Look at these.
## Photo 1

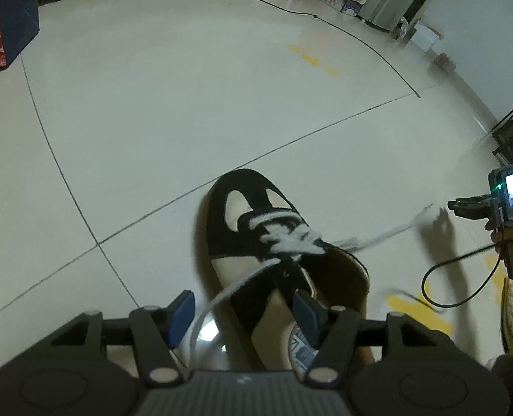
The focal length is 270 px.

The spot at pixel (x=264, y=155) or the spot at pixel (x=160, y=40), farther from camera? the spot at pixel (x=160, y=40)
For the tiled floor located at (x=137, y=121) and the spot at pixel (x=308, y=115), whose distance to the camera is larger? the spot at pixel (x=308, y=115)
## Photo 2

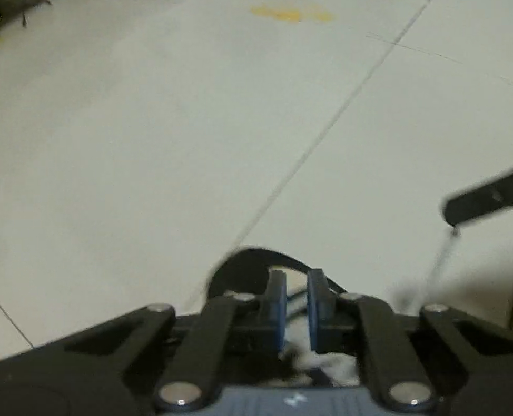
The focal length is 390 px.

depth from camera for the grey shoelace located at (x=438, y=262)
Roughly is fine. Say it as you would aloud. thirty centimetres
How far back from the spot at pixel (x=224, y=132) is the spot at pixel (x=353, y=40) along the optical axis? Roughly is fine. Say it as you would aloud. twelve centimetres
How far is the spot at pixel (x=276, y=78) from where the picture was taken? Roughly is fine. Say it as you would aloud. fifty centimetres
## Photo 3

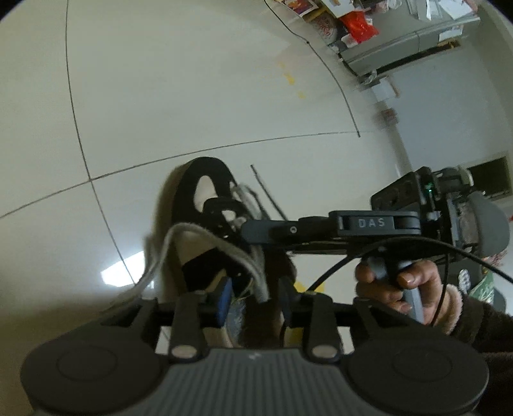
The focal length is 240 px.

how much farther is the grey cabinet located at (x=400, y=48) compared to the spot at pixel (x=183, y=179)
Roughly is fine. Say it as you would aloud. one hundred ten centimetres
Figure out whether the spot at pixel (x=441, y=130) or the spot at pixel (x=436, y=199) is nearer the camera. the spot at pixel (x=436, y=199)
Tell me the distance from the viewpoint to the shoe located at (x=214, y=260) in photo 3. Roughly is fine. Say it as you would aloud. twenty-two centimetres
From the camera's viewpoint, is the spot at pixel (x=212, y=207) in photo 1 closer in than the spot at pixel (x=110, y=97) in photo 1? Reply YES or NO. YES
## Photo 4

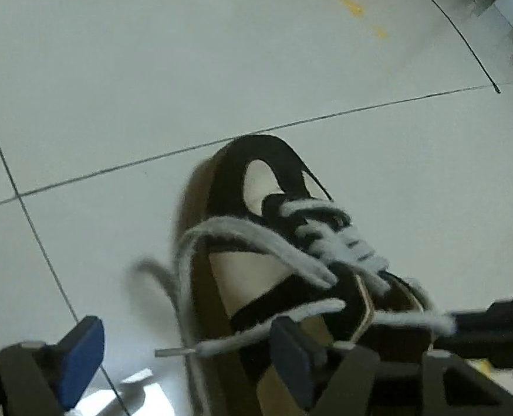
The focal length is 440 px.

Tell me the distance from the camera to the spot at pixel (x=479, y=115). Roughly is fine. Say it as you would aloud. seventy-eight centimetres
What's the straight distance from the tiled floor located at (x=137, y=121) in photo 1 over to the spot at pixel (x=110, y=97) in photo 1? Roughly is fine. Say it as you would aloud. seven centimetres
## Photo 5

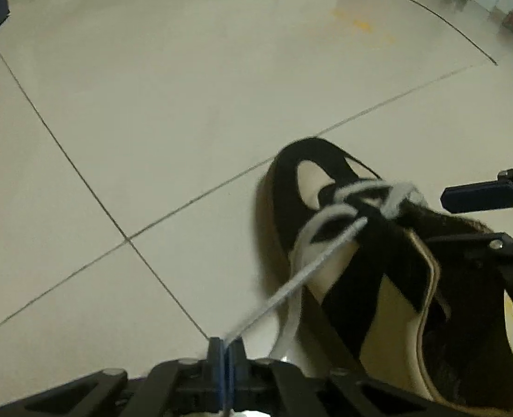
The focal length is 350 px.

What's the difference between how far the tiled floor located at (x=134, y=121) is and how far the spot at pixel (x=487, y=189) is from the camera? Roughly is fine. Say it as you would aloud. twelve centimetres
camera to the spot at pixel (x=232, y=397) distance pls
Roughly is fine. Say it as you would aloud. nine centimetres
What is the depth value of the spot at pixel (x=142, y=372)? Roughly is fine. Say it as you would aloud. eighteen centimetres
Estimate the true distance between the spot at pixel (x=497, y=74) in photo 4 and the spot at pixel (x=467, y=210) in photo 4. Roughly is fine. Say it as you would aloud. ninety-one centimetres
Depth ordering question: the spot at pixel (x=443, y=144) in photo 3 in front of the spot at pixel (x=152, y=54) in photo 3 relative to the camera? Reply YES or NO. NO
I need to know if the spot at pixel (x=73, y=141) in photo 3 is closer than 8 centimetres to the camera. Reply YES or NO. NO
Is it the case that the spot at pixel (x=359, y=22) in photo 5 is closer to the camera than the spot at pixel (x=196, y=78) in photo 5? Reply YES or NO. NO
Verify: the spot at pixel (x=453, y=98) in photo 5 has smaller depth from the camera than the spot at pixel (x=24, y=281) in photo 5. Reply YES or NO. NO
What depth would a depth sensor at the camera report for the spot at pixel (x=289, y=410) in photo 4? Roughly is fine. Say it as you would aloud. nineteen centimetres
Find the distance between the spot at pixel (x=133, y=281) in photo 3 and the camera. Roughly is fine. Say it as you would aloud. twenty-one centimetres
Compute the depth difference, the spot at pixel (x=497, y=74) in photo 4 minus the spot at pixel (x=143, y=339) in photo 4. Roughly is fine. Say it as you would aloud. ninety-five centimetres
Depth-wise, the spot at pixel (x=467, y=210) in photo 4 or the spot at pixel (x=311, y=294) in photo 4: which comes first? the spot at pixel (x=311, y=294) in photo 4
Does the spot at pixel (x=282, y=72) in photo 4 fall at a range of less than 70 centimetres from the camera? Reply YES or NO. YES
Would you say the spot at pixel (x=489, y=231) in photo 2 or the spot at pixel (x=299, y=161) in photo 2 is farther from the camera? the spot at pixel (x=299, y=161) in photo 2
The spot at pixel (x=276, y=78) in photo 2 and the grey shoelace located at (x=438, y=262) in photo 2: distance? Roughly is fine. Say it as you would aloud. thirty-two centimetres
